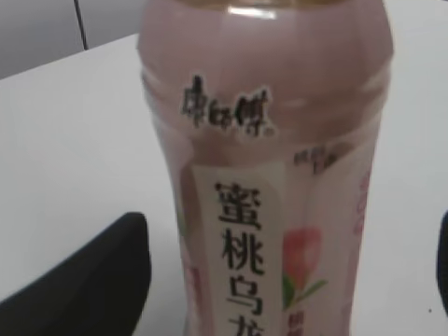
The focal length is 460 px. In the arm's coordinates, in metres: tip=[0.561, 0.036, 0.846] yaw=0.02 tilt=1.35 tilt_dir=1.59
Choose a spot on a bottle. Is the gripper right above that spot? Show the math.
Bottle: pixel (234, 124)
Going straight down, the gripper lands at: (294, 244)
Error right in the picture: about -0.013 m
Error up in the picture: about -0.005 m (measured in the arm's xy plane; from this camera angle, the point appears above the landing spot)
Picture right, in the arm's axes = (cos(yaw), sin(yaw)) = (cos(0.02), sin(0.02)) = (1.000, 0.020)
Picture up, in the arm's axes = (-sin(yaw), cos(yaw)) = (-0.020, 1.000)
Move = error right * picture right + error up * picture up = -0.013 * (1.000, 0.020) + (-0.005) * (-0.020, 1.000) = (-0.013, -0.005) m
Target = tip + move = (0.561, 0.036) + (-0.013, -0.005) = (0.548, 0.031) m
Length of the move = sqrt((-0.013)^2 + (-0.005)^2) = 0.014 m
Lined up (within 0.02 m)? 0.014 < 0.02, so yes
